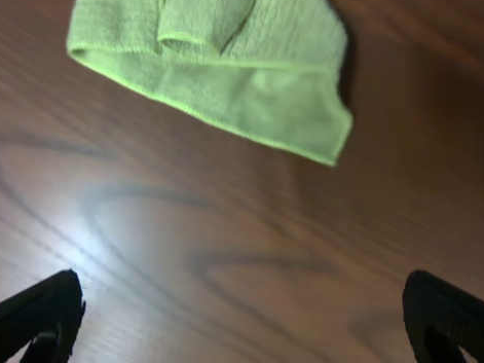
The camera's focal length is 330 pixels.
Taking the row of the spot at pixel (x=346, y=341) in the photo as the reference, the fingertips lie above it.
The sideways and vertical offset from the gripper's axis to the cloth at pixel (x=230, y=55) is 0.6 centimeters to the left and 5.1 centimeters up.
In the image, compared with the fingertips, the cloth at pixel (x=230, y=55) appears higher.
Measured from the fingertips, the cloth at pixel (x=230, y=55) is 18.7 centimeters away.
